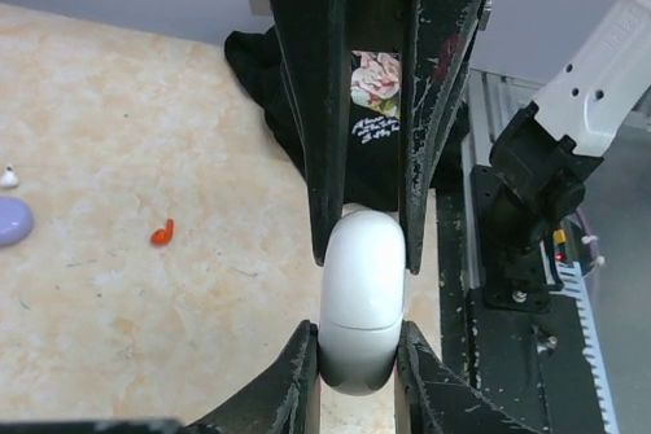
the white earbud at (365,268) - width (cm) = 2.0
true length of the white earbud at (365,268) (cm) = 4.6
